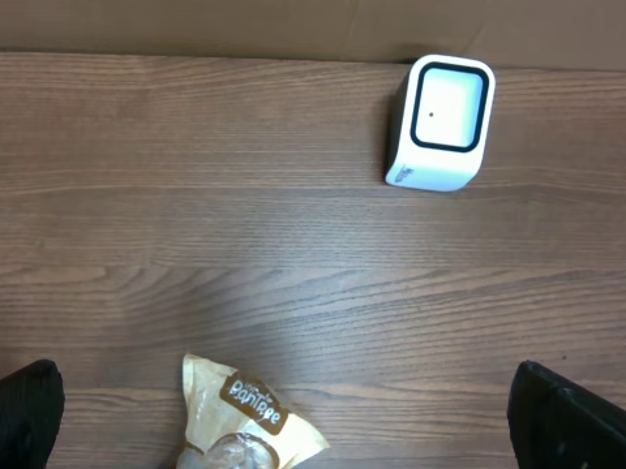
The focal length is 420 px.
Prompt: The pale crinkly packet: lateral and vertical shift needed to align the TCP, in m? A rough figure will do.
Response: left: 0.03 metres / down: 0.26 metres

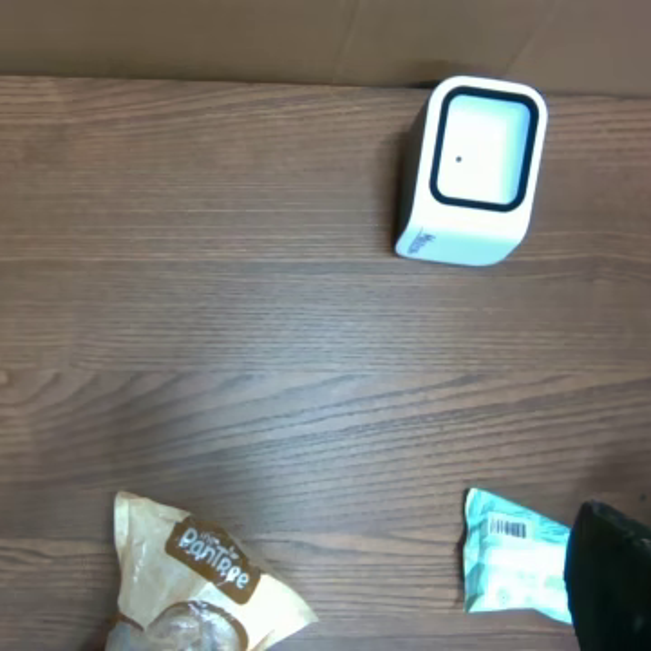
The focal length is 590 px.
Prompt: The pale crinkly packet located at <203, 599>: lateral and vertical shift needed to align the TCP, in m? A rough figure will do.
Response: left: 0.03 metres / down: 0.25 metres

